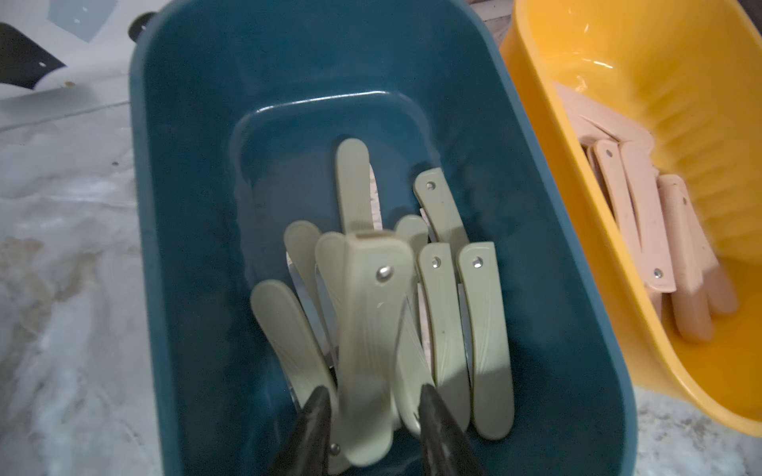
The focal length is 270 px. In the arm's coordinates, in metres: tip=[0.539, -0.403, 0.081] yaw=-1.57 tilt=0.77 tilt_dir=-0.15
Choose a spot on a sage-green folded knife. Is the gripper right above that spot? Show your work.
Sage-green folded knife: pixel (372, 322)
Spot straight below the gripper: (372, 391)
Error right in the picture ≈ -0.001 m
Error up in the picture ≈ 0.025 m
Picture right, in the arm's axes = (cos(yaw), sin(yaw)) = (cos(-1.57), sin(-1.57)) = (0.001, -1.000)
Picture up, in the arm's axes = (-sin(yaw), cos(yaw)) = (1.000, 0.001)
Move = error right · picture right + error up · picture up = -0.001 · (0.001, -1.000) + 0.025 · (1.000, 0.001) = (0.025, 0.001) m
New position = tip + move = (0.539, -0.403) + (0.025, 0.001) = (0.564, -0.402) m
Length of the move = √(0.025² + 0.001²) = 0.025 m
Lined up (within 0.02 m)? 0.025 ≥ 0.02, so no
